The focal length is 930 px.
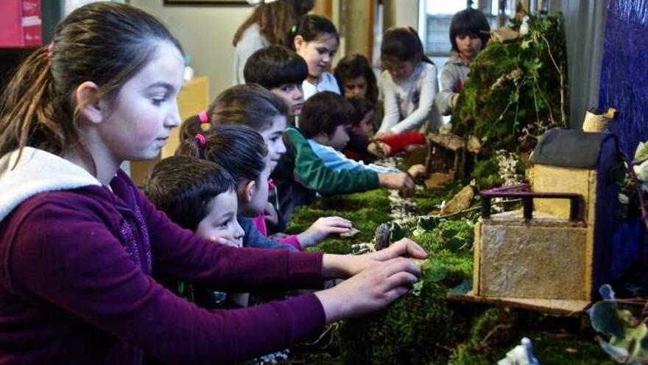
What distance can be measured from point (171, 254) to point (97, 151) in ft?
1.24

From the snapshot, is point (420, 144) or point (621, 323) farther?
point (420, 144)

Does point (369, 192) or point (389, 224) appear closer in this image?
point (389, 224)

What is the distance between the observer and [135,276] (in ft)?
4.98

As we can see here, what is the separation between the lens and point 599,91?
2.55 metres

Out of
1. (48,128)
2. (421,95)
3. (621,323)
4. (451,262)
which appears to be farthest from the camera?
(421,95)

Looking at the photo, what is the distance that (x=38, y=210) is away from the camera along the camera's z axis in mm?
1486

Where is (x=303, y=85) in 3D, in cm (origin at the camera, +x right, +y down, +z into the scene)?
(-11, -51, 493)

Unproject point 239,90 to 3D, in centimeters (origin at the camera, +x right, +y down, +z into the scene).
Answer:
(-29, -31, 319)

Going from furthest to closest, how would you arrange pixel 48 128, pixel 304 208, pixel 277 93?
1. pixel 277 93
2. pixel 304 208
3. pixel 48 128

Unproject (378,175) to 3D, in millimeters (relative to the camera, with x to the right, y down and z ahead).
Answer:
(213, -26, 3672)

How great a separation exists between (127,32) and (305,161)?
6.84 feet

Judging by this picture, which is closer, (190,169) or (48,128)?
(48,128)

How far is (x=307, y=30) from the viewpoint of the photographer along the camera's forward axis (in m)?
4.95

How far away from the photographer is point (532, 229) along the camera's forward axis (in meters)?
1.64

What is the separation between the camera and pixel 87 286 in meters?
1.48

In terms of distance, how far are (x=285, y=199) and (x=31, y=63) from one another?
2.04m

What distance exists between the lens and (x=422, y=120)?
5.64 metres

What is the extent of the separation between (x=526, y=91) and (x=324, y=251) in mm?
1289

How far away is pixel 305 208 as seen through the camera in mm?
3426

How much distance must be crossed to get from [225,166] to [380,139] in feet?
7.36

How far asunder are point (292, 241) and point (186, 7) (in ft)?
20.5

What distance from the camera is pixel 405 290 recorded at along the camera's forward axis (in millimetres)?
1789
